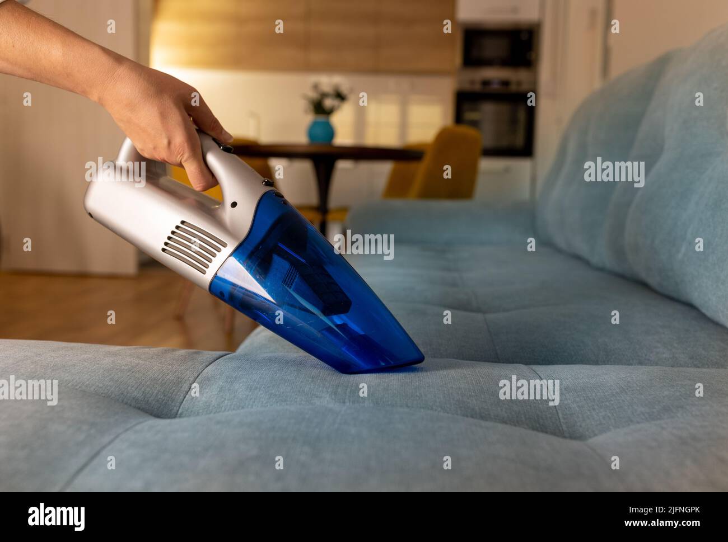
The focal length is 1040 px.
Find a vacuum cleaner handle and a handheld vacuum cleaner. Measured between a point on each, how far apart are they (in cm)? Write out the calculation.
Vacuum cleaner handle: at (225, 175), depth ≈ 108.2 cm
Handheld vacuum cleaner: at (253, 258), depth ≈ 105.5 cm
Gap in the image plane ≈ 9.1 cm
Depth gap = 108.2 - 105.5 = 2.7 cm
Straight-line distance = sqrt(gap in the image plane^2 + depth gap^2) = sqrt(9.1^2 + 2.7^2) = 9.5 cm
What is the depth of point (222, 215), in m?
1.069
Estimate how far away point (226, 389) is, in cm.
101.0
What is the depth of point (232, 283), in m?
1.061
